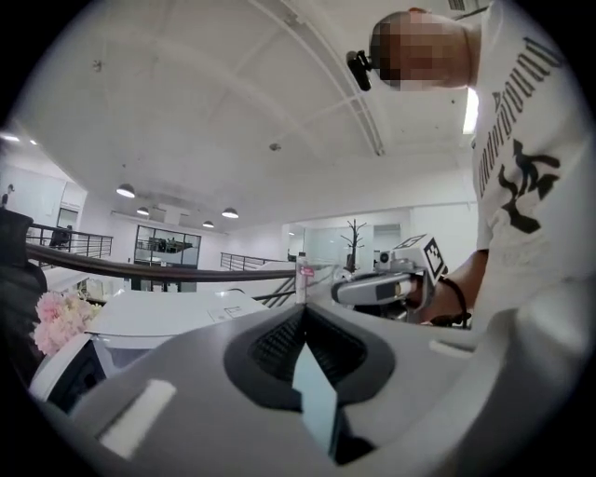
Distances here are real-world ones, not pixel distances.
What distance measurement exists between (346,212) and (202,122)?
12.297 feet

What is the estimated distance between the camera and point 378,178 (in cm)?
265.3

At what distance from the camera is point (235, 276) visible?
0.936m

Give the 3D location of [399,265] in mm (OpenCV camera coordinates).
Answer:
(158, 49, 196)

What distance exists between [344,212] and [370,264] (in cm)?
228.7

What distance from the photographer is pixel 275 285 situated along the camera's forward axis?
120.09 inches

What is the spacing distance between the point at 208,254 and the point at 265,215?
3.833 m

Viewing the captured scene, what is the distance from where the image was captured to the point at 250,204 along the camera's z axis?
17.832ft

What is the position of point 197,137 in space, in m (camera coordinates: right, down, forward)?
(-2.435, -2.329, 2.469)

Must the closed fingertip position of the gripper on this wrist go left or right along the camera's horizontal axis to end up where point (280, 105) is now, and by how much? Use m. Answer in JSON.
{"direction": "left", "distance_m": 0.360}

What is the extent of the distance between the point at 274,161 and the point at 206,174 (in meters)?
2.430

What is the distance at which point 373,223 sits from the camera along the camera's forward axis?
4.155m

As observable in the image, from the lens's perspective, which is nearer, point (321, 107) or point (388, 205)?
point (321, 107)

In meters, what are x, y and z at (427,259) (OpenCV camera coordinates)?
(0.188, 0.036, 0.164)

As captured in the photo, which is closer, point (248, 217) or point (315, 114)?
point (315, 114)

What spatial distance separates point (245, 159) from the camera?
3.418 metres

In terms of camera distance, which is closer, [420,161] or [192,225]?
[420,161]

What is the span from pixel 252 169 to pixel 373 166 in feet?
10.736

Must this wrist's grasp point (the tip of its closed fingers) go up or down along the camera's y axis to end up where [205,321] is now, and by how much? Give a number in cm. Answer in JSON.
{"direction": "down", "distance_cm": 13.6}

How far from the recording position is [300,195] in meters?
3.934

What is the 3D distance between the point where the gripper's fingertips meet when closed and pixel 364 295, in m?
0.104

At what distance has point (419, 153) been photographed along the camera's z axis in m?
2.111

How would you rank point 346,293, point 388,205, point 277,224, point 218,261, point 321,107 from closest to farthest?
point 346,293, point 321,107, point 388,205, point 277,224, point 218,261

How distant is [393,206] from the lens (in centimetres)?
242.9

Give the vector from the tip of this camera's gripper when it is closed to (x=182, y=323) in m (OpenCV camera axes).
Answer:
(-0.253, 0.130, 0.099)

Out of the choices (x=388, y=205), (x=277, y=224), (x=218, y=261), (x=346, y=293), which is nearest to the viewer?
(x=346, y=293)

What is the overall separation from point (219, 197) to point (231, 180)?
1673 millimetres
